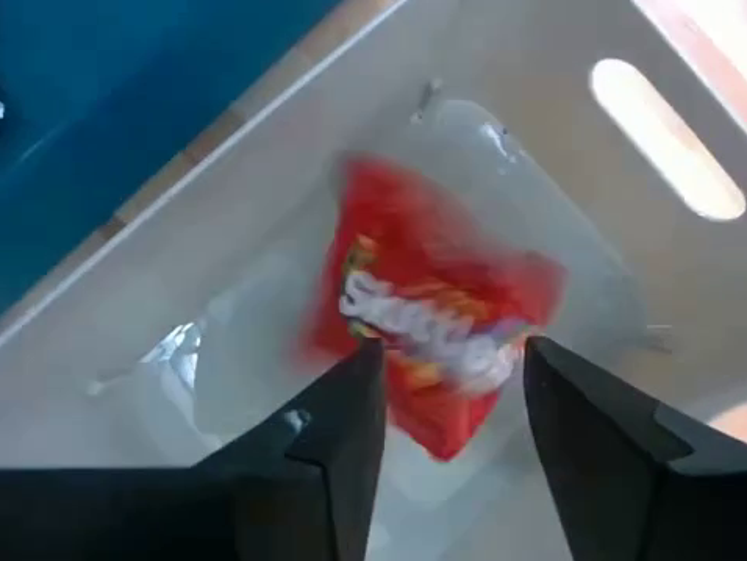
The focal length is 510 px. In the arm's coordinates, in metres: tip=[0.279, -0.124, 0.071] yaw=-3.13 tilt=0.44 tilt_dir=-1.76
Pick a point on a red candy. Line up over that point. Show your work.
Red candy: pixel (422, 313)
Where the gripper would land: (440, 350)
Error right in the image ~ -0.005 m
Error up in the image ~ 0.011 m
Image right, in the arm's axes = (cos(yaw), sin(yaw)) = (cos(-3.13), sin(-3.13)) = (-1.000, -0.012)
Image up, in the arm's axes = (-sin(yaw), cos(yaw)) = (0.012, -1.000)
Move = error right * image right + error up * image up = -0.005 * (-1.000, -0.012) + 0.011 * (0.012, -1.000) = (0.005, -0.011) m
Target = tip + move = (0.279, -0.124) + (0.005, -0.011) = (0.284, -0.135) m
Length of the move = sqrt(0.005**2 + (-0.011)**2) = 0.012 m
Lined up already (within 0.02 m)? 0.012 < 0.02, so yes
